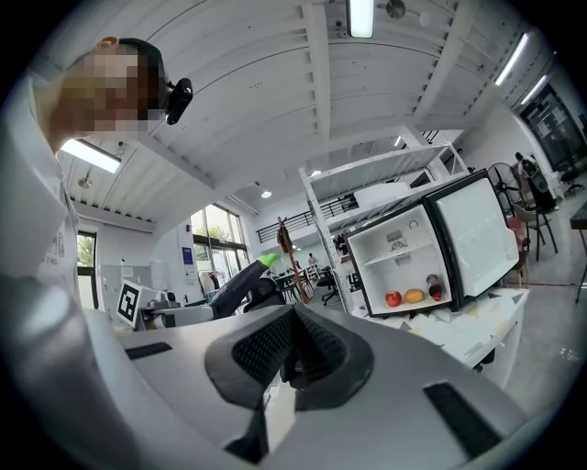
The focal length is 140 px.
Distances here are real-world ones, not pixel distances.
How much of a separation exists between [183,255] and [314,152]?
3640mm

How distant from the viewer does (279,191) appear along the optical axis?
6230mm

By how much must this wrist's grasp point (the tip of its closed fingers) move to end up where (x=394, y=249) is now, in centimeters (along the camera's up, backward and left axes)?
(-2.4, -56.8, -56.8)

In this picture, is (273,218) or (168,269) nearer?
(168,269)

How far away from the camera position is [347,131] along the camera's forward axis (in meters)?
1.720

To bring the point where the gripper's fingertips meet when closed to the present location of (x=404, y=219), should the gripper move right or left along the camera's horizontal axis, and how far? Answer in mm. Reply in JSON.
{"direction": "right", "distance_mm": 605}

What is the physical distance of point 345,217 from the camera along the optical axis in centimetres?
106.1

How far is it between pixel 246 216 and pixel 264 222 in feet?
3.282

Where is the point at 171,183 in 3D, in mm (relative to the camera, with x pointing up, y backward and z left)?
(800, -1638, 1869)

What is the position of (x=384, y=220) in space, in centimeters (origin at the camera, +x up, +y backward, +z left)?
(6.4, -54.5, -39.7)

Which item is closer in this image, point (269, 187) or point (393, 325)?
point (393, 325)

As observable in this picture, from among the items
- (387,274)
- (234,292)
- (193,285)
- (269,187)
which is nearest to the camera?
(234,292)

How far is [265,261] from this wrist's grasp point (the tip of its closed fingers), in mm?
126

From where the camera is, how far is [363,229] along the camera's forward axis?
61.8 cm

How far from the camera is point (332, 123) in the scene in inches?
66.01

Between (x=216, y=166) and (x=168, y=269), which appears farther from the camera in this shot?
(x=168, y=269)

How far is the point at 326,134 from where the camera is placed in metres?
1.639

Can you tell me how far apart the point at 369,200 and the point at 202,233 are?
582.8cm

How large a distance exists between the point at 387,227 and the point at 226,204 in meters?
6.130

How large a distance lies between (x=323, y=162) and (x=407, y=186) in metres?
3.172

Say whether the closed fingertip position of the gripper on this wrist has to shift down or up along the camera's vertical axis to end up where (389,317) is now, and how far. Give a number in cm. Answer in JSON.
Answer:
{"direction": "down", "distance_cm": 35.7}

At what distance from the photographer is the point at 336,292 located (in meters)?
2.529

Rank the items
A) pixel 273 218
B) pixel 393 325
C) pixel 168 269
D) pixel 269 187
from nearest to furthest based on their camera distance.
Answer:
pixel 393 325 → pixel 168 269 → pixel 269 187 → pixel 273 218

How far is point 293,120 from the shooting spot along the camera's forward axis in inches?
58.72

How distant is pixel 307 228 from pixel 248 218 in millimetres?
3084

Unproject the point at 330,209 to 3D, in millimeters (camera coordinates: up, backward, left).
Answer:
(1201, -6302, -1699)

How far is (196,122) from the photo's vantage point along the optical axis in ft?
3.489
